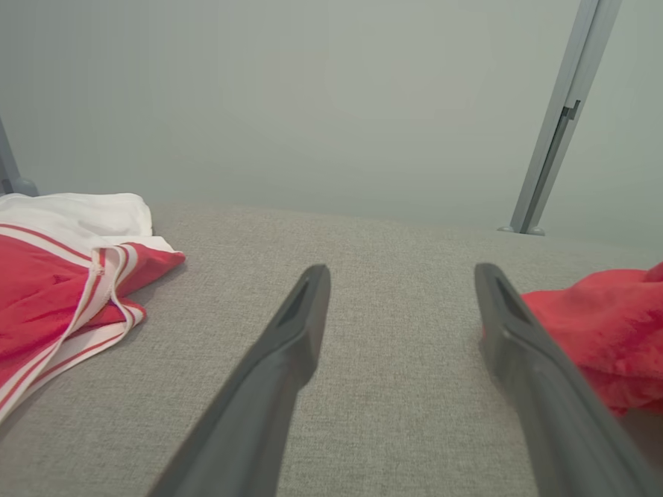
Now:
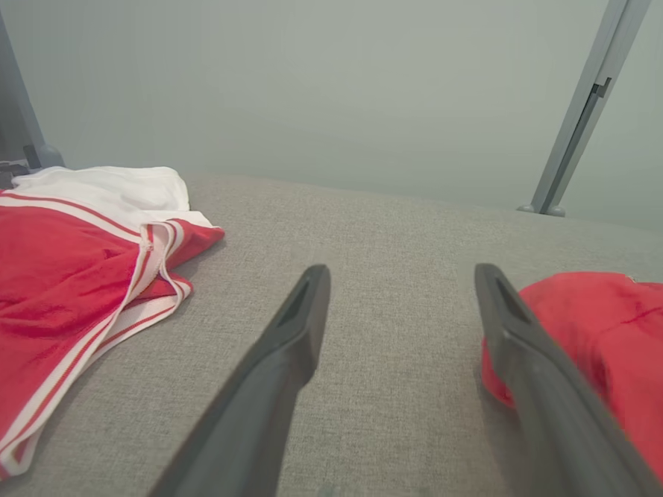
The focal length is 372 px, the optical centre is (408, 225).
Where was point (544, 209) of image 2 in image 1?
[524, 229]
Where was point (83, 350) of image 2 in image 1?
[22, 379]
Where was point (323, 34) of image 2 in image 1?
[297, 64]
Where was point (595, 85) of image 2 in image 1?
[565, 108]
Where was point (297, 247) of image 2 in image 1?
[261, 270]
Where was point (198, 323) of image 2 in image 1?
[148, 350]
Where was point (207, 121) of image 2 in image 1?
[183, 150]
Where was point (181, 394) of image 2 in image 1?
[122, 425]
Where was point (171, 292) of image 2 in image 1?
[122, 318]
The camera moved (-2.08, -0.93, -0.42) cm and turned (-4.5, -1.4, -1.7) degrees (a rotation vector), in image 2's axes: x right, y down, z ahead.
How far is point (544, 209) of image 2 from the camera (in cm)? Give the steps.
Match in image 1: (524, 229)
Lens distortion: small
Without the rotation = (524, 229) rotated by (4.5, 1.4, 1.7) degrees = (535, 203)
Disparity in x = 535 − 544 = -9 px, too small to triangulate
Depth ≈ 79.7 cm
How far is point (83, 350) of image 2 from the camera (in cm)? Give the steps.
Match in image 1: (22, 379)
Lens distortion: too large to triangulate
Depth ≈ 20.1 cm
